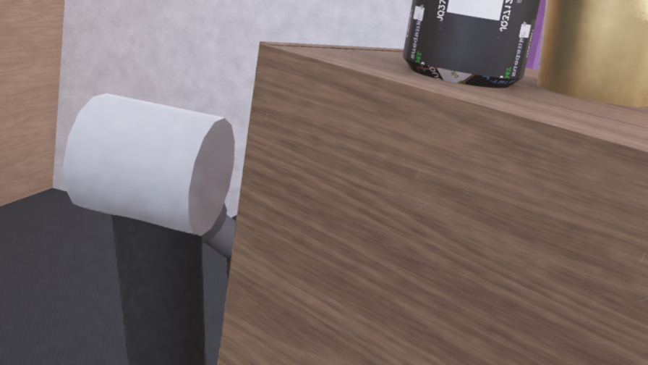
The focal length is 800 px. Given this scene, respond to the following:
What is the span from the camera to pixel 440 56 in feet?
1.241

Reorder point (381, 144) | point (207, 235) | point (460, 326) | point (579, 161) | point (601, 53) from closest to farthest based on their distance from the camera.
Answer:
point (579, 161), point (460, 326), point (381, 144), point (601, 53), point (207, 235)

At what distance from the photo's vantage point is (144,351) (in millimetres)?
573

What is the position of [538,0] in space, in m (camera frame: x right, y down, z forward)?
(0.103, -0.087, 0.383)

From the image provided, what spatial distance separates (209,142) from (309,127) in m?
0.109

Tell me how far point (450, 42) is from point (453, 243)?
0.321ft

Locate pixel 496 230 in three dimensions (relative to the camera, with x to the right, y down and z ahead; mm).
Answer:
(70, 20, 325)

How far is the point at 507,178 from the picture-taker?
31.9 centimetres

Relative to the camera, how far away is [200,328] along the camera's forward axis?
1.924ft

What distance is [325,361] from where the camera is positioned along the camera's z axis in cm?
40.3

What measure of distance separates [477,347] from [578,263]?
0.061 meters

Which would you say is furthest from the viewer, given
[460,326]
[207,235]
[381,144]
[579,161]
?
[207,235]

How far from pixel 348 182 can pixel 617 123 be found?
0.123 metres

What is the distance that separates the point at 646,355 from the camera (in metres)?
0.285

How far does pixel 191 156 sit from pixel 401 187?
16.1 centimetres

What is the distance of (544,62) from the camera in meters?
0.419

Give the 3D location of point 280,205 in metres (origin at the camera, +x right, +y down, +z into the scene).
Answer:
(-0.023, 0.012, 0.417)

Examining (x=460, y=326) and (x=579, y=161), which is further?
(x=460, y=326)

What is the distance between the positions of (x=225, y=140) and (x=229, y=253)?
1.397 feet

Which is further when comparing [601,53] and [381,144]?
[601,53]

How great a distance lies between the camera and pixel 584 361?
0.302 meters

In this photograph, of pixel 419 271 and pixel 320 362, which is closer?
pixel 419 271

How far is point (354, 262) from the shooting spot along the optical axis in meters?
0.383
